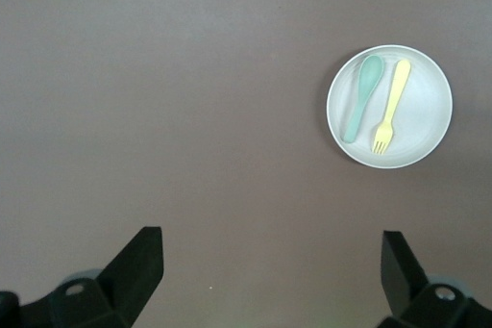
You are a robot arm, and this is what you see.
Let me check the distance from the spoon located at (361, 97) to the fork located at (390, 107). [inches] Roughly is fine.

2 inches

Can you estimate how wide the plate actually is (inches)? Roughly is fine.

8 inches

